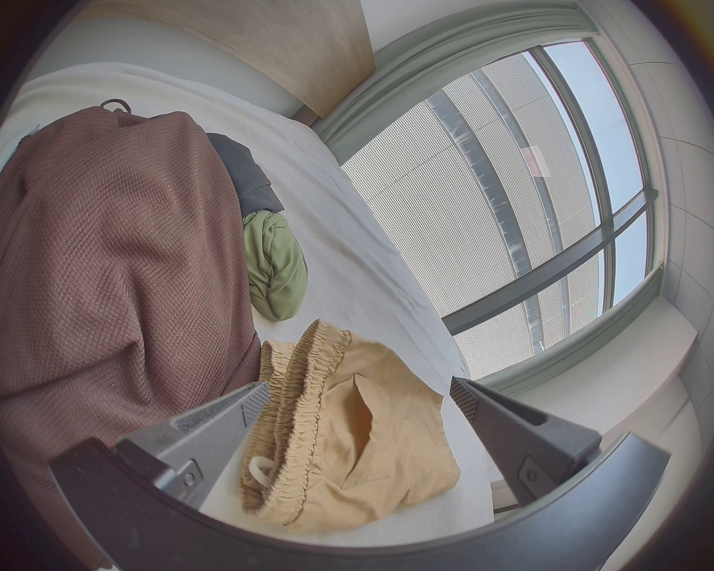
**Question:** the depth at the spot at (260, 247)?
**Answer:** 7.3 in

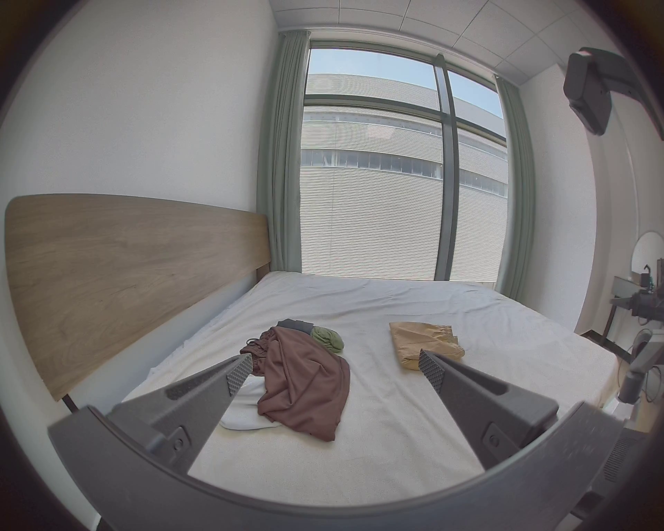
**Question:** the depth at the spot at (305, 280)?
**Answer:** 51.4 in

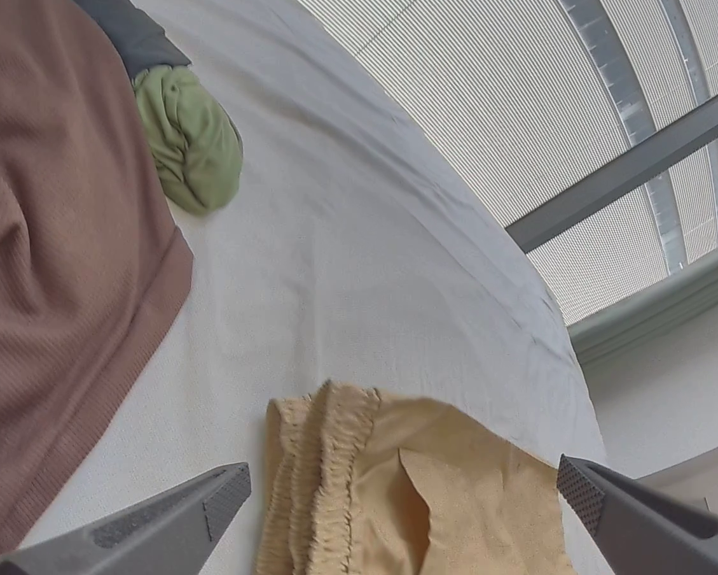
**Question:** the depth at the spot at (251, 347)?
**Answer:** 8.7 in

